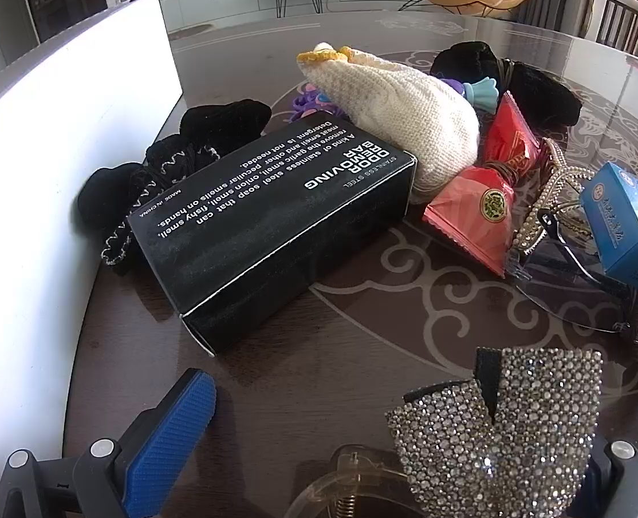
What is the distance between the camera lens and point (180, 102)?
0.870 ft

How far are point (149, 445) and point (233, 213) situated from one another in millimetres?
79

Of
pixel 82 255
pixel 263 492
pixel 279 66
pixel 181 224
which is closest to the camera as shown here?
pixel 263 492

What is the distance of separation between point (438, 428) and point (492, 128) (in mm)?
166

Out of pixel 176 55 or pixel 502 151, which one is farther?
pixel 176 55

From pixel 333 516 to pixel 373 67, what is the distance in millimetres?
192

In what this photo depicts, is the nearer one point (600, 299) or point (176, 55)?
point (600, 299)

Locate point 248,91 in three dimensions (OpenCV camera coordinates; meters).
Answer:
(-0.060, -0.134, 0.259)

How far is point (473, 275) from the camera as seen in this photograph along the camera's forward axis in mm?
136

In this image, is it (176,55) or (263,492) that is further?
(176,55)

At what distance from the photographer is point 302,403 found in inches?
4.43

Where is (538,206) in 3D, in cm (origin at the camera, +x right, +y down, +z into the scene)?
(9.0, -2.3, 12.6)

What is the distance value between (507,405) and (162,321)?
0.130 metres

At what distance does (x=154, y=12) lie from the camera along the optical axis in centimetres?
19.8

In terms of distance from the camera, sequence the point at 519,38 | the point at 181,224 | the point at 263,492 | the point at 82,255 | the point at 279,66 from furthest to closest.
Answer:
the point at 519,38 > the point at 279,66 > the point at 82,255 > the point at 181,224 > the point at 263,492

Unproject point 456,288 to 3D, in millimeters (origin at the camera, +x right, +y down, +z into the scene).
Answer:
(54, 11, 133)

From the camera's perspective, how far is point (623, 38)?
1237 mm

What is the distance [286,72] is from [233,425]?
0.273 meters

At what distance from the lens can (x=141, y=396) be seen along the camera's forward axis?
0.118m

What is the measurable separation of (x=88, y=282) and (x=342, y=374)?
128 mm

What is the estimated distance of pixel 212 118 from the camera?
6.11 inches

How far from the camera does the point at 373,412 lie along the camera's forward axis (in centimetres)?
10.8

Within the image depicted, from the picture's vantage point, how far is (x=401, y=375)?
0.114 m
